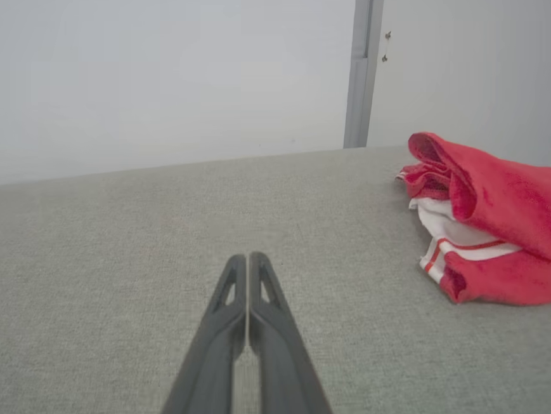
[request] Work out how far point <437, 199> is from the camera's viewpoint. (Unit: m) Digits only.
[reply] 0.28
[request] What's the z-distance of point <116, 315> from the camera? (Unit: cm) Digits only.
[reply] 21
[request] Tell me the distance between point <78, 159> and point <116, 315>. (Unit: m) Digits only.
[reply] 0.48
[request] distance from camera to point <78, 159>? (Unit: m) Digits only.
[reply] 0.57
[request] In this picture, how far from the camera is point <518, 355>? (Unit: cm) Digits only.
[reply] 19
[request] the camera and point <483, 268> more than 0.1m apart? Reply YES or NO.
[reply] YES.
